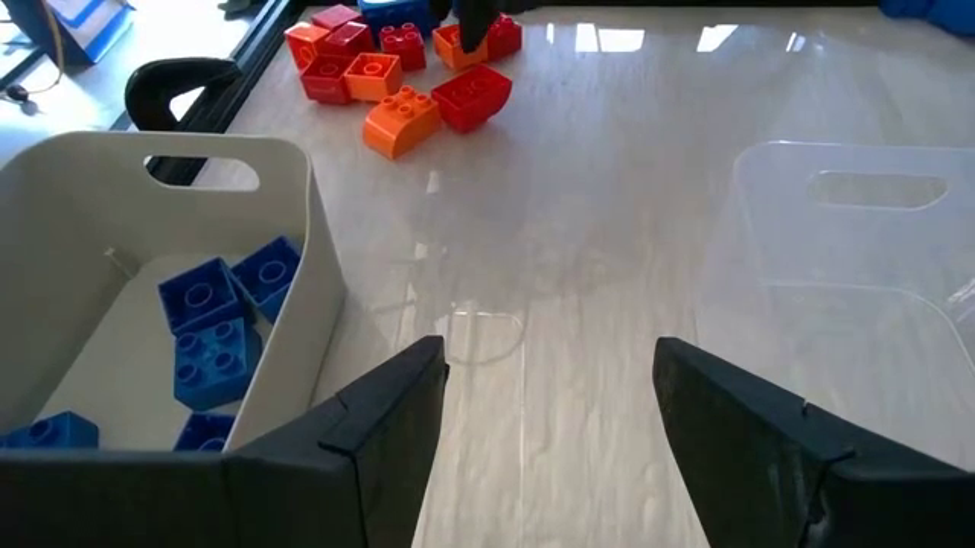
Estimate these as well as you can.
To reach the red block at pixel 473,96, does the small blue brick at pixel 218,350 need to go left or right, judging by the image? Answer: right
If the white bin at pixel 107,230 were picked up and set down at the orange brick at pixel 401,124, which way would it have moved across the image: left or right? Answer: right
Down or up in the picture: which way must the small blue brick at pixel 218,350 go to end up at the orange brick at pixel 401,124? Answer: up
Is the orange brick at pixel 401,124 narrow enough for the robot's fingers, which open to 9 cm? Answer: Yes
